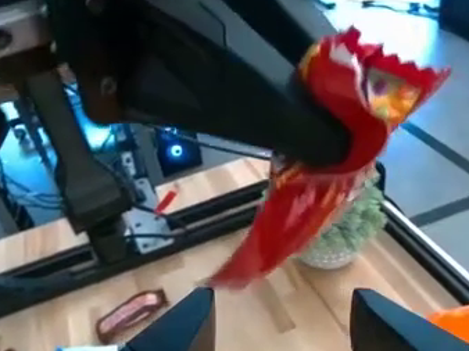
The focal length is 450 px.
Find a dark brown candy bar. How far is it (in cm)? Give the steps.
Pixel: (138, 308)
Opposite edges: (98, 336), (163, 290)
Apparent size = √((163 − 98)² + (336 − 290)²) = 80 px
Physical size ≈ 9.7 cm
Distance = focal length × physical size ÷ apparent size = 450 × 9.7 ÷ 80 = 54.6 cm
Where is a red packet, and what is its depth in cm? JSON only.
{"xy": [372, 88], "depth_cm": 10.2}
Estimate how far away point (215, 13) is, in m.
0.11
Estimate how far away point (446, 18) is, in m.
3.46
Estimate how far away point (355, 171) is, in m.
0.11
